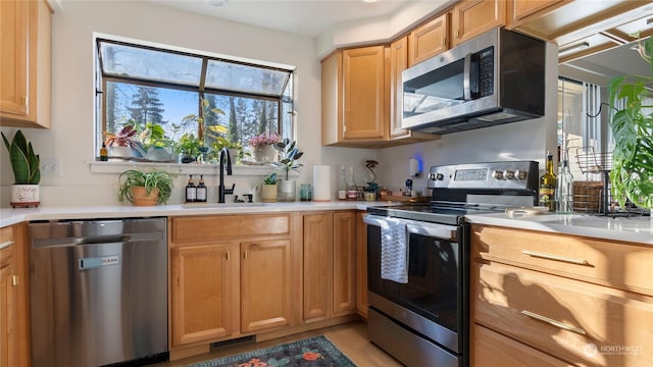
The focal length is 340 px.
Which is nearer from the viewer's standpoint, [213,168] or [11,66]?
[11,66]

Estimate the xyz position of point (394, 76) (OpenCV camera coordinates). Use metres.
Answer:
(0.51, -0.80, 2.54)

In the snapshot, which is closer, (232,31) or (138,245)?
(138,245)

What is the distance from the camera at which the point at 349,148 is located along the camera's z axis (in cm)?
311

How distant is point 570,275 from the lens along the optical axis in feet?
3.94

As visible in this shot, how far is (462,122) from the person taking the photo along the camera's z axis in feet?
6.94

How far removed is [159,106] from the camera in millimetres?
2676

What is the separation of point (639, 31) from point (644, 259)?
1.17 metres

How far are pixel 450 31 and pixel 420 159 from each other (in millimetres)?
964

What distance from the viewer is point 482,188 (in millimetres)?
2051

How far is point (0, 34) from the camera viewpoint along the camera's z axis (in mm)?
1723

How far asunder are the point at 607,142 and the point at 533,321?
0.98 m

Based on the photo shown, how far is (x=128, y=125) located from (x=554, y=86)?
277 centimetres

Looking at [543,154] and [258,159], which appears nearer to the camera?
[543,154]

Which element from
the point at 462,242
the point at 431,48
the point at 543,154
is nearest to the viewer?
the point at 462,242

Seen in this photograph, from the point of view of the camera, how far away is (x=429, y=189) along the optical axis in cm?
251

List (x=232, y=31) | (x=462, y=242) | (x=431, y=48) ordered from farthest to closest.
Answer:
(x=232, y=31)
(x=431, y=48)
(x=462, y=242)

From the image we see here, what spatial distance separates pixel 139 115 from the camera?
102 inches

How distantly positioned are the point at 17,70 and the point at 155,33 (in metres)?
0.91

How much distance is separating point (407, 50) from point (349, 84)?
1.66ft

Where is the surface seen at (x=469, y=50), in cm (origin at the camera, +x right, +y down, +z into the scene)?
(80, -74, 187)

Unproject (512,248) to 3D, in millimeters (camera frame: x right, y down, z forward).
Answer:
(770, 268, 1395)

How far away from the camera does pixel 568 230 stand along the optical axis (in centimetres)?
119
